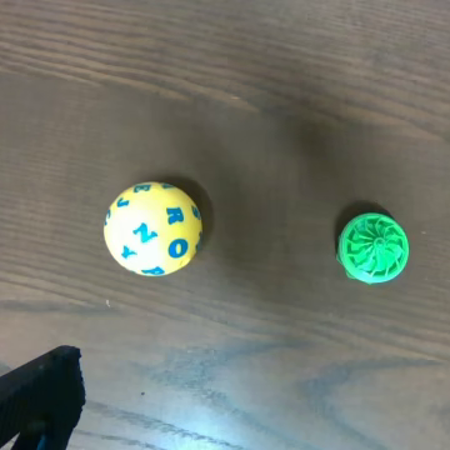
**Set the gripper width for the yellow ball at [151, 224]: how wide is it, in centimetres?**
approximately 6.3 cm

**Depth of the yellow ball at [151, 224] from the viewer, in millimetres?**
approximately 257 mm

